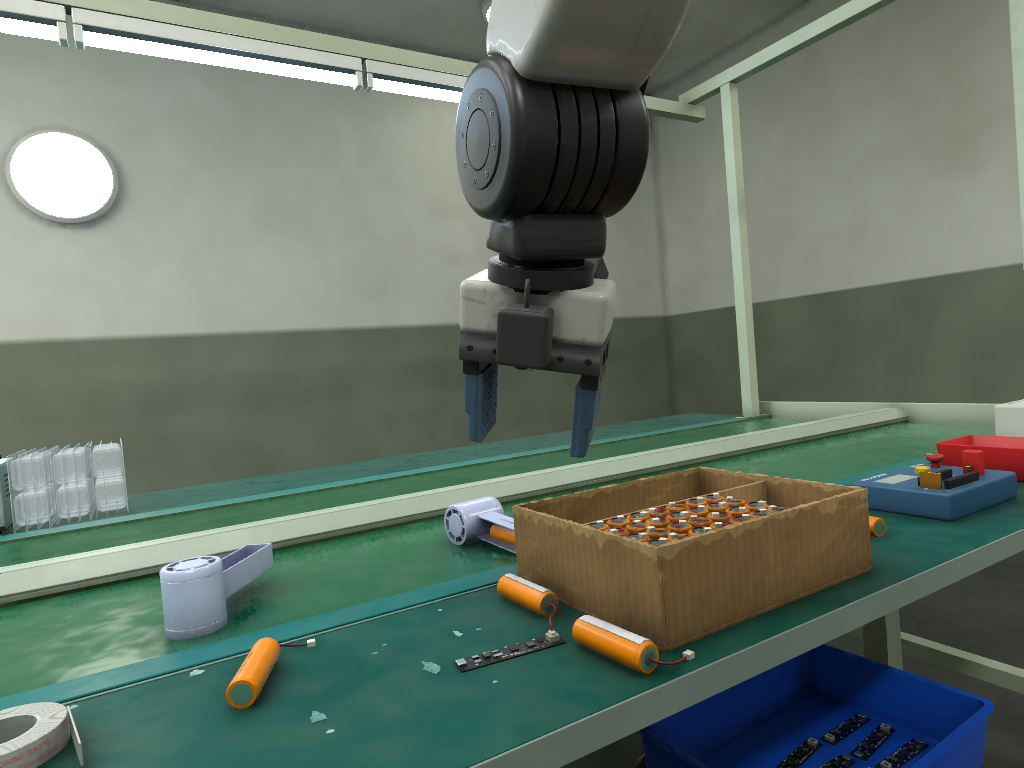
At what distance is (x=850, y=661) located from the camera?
885mm

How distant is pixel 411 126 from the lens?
378.5 cm

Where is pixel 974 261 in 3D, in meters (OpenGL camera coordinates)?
(2.188, 0.579, -3.024)

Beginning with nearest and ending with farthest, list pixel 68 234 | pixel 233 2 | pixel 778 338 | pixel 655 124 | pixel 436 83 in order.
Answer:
pixel 436 83 < pixel 68 234 < pixel 233 2 < pixel 778 338 < pixel 655 124

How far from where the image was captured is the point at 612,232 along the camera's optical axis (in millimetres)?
4542

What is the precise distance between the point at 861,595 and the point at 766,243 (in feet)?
12.542

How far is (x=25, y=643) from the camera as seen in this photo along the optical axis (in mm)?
603

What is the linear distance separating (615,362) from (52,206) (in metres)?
3.317

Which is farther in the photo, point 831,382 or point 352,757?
point 831,382

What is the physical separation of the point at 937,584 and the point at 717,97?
4.280 metres

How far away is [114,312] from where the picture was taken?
9.895 ft

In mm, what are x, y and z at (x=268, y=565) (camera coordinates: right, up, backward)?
(-274, -204, -719)

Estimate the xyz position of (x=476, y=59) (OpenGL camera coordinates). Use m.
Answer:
(-0.222, 2.033, -4.005)

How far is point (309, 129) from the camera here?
3.485 meters

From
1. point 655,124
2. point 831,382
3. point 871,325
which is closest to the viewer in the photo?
point 871,325

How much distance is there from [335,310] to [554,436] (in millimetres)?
2043

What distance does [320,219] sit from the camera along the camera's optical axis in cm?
350.8

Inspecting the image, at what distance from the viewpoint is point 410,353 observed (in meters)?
3.760

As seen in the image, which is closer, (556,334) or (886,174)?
(556,334)

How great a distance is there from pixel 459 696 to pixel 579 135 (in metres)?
0.368

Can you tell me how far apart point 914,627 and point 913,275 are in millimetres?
1915

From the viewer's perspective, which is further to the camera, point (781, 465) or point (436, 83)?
point (436, 83)

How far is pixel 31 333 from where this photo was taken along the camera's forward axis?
285.6 centimetres
